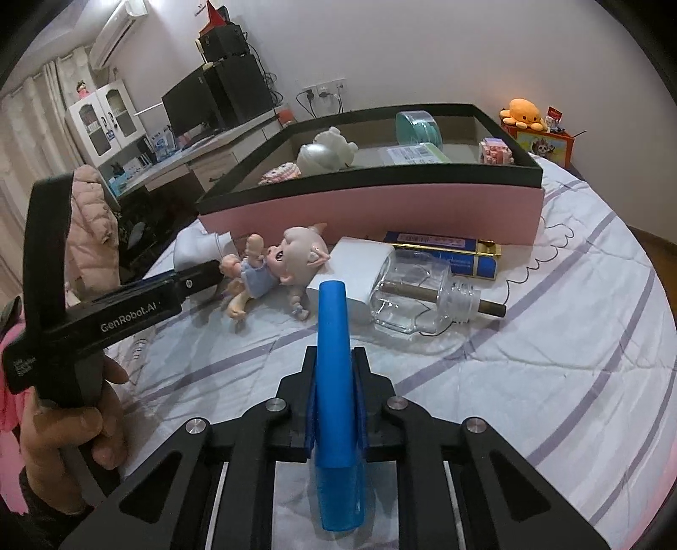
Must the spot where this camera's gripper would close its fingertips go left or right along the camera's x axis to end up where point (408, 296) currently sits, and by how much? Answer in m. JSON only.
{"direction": "right", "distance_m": 0.040}

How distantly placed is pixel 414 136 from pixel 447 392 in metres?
0.25

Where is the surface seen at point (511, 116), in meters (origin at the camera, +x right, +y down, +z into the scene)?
(0.740, -0.723, 0.710)

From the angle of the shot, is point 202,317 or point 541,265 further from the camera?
point 202,317

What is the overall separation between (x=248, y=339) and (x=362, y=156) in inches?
10.67

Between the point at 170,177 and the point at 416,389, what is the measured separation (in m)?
1.54

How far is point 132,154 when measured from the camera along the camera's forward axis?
1614 mm

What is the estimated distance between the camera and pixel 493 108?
0.82 m

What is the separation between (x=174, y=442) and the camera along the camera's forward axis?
5.2cm

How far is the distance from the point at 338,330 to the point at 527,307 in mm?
113

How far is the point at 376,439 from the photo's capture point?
0.06 m

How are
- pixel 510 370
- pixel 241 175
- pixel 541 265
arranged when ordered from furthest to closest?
pixel 241 175
pixel 541 265
pixel 510 370

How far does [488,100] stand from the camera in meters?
0.81

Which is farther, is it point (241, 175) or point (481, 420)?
point (241, 175)

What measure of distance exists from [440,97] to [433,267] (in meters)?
1.26

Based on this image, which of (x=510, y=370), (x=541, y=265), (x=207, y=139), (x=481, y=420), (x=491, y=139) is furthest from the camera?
(x=207, y=139)

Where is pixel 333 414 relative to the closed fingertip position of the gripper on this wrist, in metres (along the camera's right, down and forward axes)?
(-0.001, 0.005, -0.048)

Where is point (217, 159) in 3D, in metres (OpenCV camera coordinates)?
(-0.516, -0.583, 0.977)

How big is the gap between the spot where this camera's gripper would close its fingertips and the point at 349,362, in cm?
3.4

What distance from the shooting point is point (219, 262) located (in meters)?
0.18

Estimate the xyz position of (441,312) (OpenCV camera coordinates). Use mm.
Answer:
(56, 12, 127)

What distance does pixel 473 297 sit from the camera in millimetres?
119

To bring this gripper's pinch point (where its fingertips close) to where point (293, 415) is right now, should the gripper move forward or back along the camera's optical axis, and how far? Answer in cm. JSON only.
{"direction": "back", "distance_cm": 5.8}

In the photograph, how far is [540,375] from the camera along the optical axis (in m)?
0.09

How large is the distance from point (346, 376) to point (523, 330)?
0.10 metres

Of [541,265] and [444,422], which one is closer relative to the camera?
[444,422]

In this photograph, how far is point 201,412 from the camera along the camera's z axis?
0.13 meters
